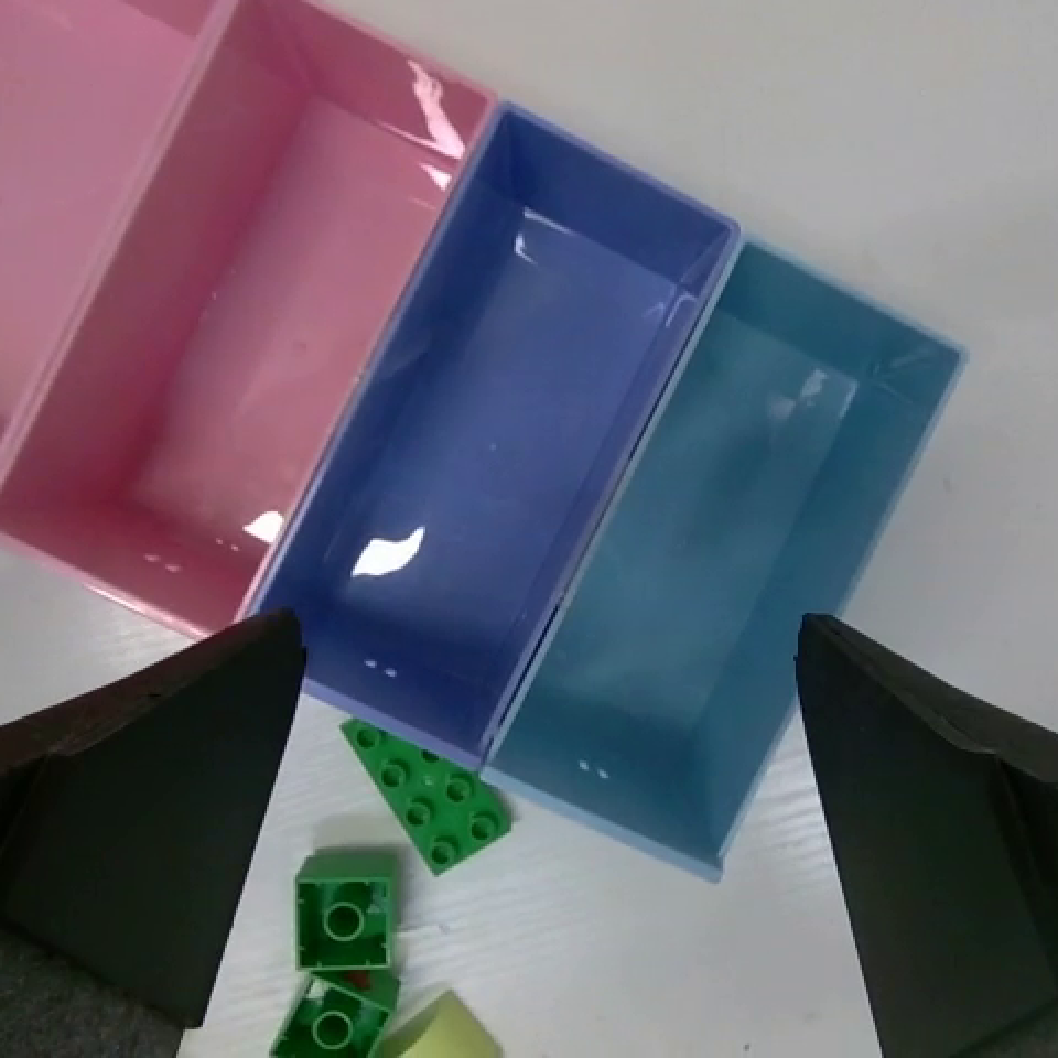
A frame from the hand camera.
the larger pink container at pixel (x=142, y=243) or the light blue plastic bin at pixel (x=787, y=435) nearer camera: The larger pink container.
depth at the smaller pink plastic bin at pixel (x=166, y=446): 0.293 metres.
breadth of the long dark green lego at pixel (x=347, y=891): 0.033 metres.
